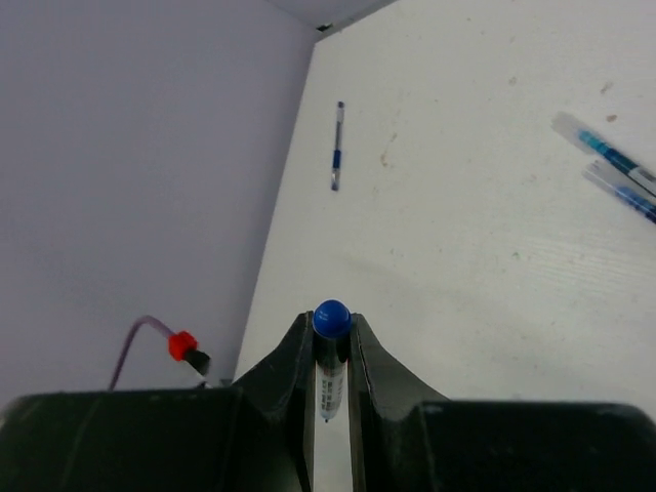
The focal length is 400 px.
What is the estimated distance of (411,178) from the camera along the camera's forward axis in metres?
0.472

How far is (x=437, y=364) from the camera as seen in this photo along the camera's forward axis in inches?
15.44

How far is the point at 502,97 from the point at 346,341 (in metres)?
0.350

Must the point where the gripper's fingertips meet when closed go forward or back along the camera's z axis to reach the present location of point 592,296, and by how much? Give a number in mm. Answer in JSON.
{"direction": "forward", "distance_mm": 140}

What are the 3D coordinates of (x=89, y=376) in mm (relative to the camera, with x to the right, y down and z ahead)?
(-430, 217, 696)

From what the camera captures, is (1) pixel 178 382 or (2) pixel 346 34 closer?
(2) pixel 346 34

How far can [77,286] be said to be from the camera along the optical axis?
66.1 centimetres

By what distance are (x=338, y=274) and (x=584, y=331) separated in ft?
1.057

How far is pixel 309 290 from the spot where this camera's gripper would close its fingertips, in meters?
0.470

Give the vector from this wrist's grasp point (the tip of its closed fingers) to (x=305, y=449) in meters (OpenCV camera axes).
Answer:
(-0.005, 0.024, -0.063)

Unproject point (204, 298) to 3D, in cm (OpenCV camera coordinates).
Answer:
(-25.4, 8.9, 77.7)

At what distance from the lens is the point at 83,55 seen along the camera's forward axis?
1.998 ft

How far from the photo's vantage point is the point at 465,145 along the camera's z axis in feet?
1.349

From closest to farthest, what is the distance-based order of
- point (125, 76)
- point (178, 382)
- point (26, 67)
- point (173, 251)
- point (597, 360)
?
point (597, 360), point (26, 67), point (125, 76), point (173, 251), point (178, 382)

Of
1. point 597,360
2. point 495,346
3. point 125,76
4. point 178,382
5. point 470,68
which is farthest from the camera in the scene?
point 178,382

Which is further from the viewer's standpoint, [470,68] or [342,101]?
[342,101]

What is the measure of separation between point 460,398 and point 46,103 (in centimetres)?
69.2

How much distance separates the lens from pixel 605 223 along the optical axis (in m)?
0.291

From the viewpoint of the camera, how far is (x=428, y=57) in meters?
0.483

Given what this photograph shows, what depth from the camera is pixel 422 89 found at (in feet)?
1.580

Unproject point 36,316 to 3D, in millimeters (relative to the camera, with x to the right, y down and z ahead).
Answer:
(-481, 102, 638)

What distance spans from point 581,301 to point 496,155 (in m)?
0.156

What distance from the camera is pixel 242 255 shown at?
0.801 metres

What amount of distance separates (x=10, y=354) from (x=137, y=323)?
18.5 centimetres

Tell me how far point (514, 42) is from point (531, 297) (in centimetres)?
24.6

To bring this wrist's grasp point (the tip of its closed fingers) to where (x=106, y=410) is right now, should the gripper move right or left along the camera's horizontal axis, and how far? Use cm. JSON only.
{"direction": "left", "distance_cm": 1.8}

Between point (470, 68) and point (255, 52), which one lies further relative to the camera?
point (255, 52)
